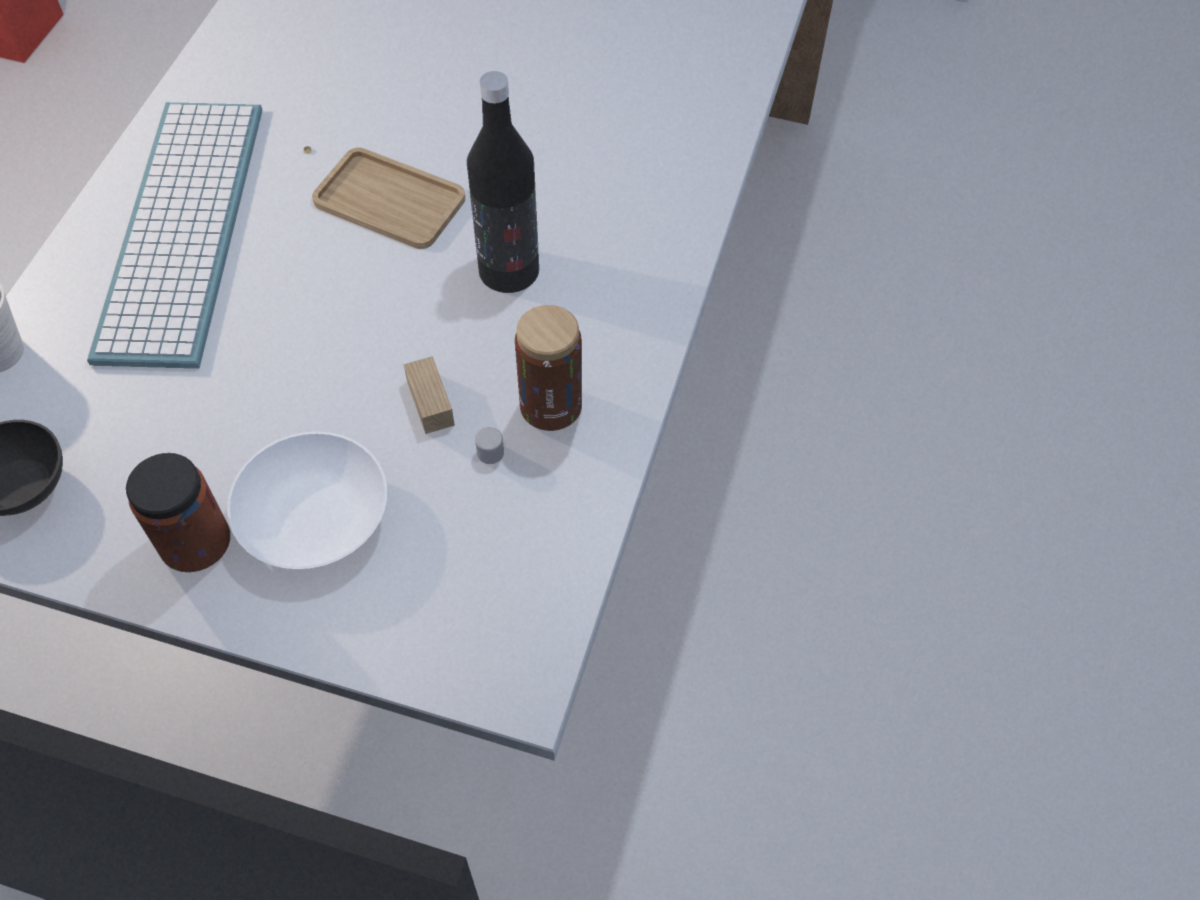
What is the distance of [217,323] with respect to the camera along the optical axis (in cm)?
151.5

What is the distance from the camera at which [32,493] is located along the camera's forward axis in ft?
4.533

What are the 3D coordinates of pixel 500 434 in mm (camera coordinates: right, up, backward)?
(-111, 17, -1396)

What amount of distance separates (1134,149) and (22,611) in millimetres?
2257

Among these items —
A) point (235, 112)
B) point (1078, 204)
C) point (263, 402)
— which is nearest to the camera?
point (263, 402)

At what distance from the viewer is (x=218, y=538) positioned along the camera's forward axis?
1.317m

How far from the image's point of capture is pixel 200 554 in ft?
4.289

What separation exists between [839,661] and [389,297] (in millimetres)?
915

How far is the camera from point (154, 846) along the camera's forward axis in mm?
1068

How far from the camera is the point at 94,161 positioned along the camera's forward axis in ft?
8.236

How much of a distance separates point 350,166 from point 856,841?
3.869 ft

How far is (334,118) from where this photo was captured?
5.588 feet

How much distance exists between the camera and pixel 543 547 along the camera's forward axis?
1.356 meters

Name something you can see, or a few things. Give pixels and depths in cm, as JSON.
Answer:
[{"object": "bottle", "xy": [502, 194], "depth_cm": 139.8}, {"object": "keyboard", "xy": [177, 238], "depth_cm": 156.4}]

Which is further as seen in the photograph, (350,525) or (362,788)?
(362,788)

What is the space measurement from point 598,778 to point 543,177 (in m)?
0.871

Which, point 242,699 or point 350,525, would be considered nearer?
point 350,525

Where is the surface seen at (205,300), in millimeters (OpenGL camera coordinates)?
(-477, 181, -1516)
